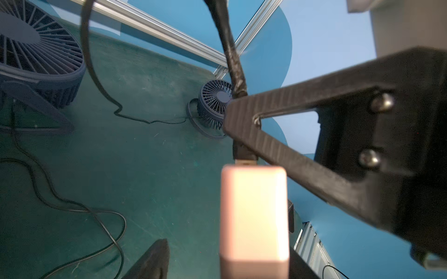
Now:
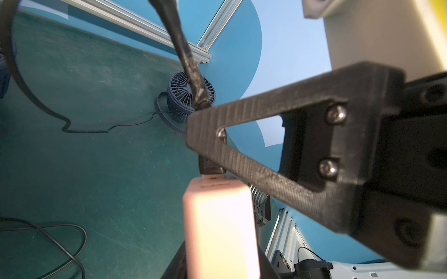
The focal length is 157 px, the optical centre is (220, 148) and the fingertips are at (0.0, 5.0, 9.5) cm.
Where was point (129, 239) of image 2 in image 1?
[160, 232]
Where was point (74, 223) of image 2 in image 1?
[117, 211]
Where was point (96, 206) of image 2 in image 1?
[135, 198]
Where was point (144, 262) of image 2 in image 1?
[171, 256]
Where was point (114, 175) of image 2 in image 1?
[150, 172]
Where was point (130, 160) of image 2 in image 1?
[164, 160]
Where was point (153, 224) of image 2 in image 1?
[181, 221]
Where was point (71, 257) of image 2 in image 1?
[113, 241]
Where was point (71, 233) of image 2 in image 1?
[115, 220]
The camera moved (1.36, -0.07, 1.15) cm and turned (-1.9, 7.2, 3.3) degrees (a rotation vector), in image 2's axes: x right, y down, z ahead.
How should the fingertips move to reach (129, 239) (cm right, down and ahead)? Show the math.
In image 1: (160, 232)
Lens distortion: small, but non-square pixels can throw off triangulation
Depth by eye ~ 23.5 cm
Right of the camera ~ -13.7 cm
Down from the camera ~ 12.7 cm
Offset = (right, down, depth) - fingertips = (-13.7, 12.7, 23.5) - (0.0, 5.0, 9.5) = (-13.7, 7.7, 14.0) cm
If I closed now, would that point be between the fingertips? no
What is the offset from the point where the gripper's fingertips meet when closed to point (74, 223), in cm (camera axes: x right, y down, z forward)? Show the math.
In image 1: (117, 211)
Lens distortion: small
Without the rotation = (117, 211) rotated by (1.9, -7.2, -3.3) degrees = (92, 218)
Shift in x = 92 - 74 = 18 px
Pixels from centre = 92 - 220 = -128 px
Depth = (focal length * move right - pixels from centre * move ahead) / shift = (157 * 1.36 - (-128) * 1.15) / 18 = (213.52 - (-147.2)) / 18 = 360.72 / 18 = 20.0 cm
Right of the camera ~ -18.8 cm
Down from the camera ~ 8.9 cm
Offset = (right, down, depth) - fingertips = (-18.8, 8.9, 20.0) - (0.0, 5.0, 9.5) = (-18.8, 3.9, 10.5) cm
If I closed now, would that point be between the fingertips? no
